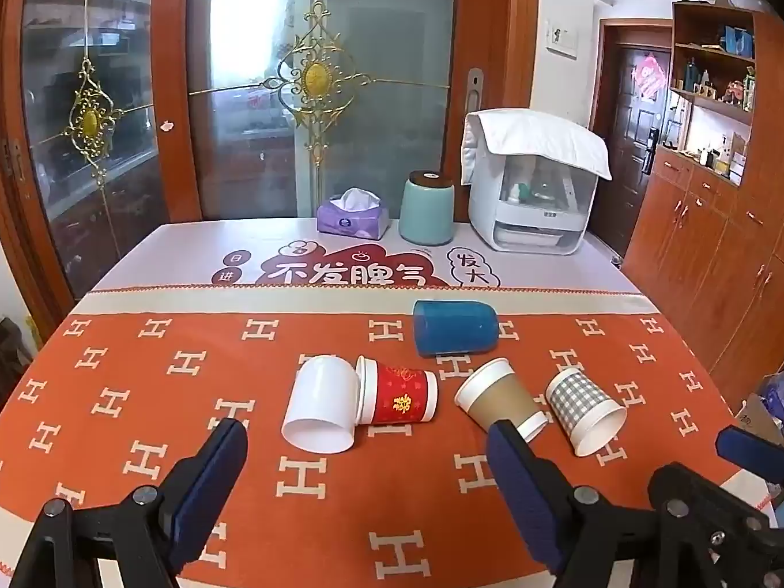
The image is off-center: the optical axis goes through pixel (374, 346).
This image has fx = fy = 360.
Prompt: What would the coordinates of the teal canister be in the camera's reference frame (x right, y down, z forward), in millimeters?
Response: (114, -220, 661)

